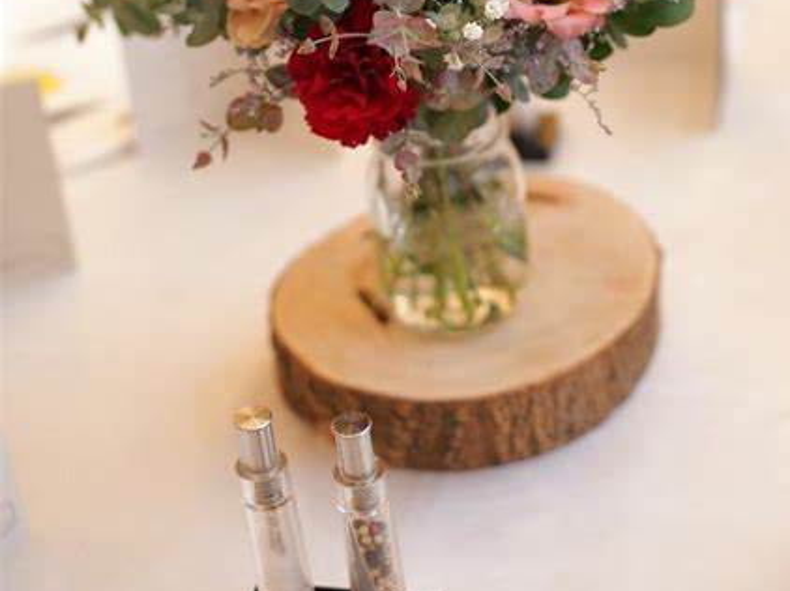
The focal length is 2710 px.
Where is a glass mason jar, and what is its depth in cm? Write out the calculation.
Position in the image: (452, 229)
Edges: (440, 330), (491, 111)
Span in the image = sqrt((491 - 440)^2 + (330 - 111)^2) = 225 px
Actual span: about 14.0 cm
Depth = focal length * actual span / span in the image = 2710 * 14.0 / 225 = 168.6 cm
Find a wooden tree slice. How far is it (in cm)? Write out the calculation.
Position in the image: (489, 365)
Edges: (283, 376), (654, 305)
Span in the image = sqrt((654 - 283)^2 + (376 - 305)^2) = 378 px
Actual span: about 23.4 cm
Depth = focal length * actual span / span in the image = 2710 * 23.4 / 378 = 167.8 cm
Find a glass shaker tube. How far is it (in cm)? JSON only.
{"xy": [274, 528], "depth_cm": 147.6}
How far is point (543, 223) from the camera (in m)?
1.793
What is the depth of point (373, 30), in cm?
148.7
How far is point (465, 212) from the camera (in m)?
1.676
